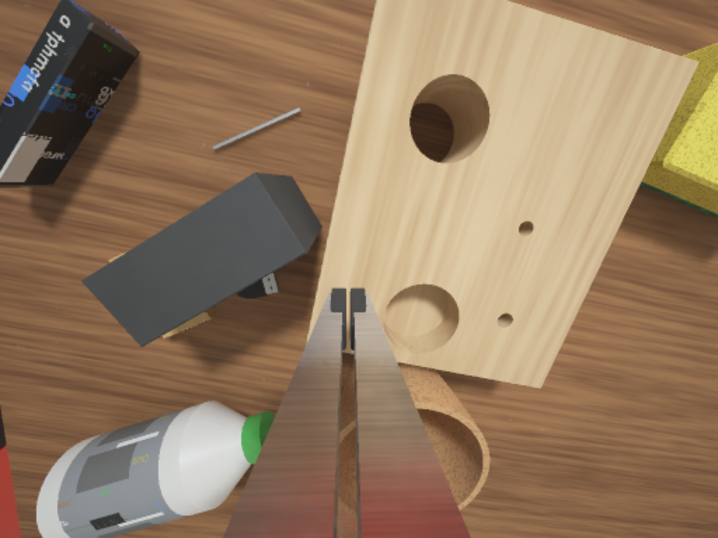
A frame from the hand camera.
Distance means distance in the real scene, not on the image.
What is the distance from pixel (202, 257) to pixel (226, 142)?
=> 3.6 in
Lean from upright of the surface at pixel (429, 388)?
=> 7 deg
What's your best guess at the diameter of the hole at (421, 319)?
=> 1.7 in
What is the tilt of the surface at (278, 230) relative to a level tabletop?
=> 1 deg
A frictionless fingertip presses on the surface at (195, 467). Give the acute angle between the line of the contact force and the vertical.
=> 45 deg
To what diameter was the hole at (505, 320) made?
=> 0.4 in
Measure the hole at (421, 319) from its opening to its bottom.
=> 0.8 in
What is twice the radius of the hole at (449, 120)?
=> 1.5 in
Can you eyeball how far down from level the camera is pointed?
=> 73 deg
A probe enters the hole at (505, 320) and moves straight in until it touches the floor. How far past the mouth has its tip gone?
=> 0.4 in
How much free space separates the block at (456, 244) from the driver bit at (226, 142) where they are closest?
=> 1.3 in
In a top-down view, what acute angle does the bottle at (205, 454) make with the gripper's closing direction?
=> 19 deg
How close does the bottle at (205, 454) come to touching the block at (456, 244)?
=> 2.9 in
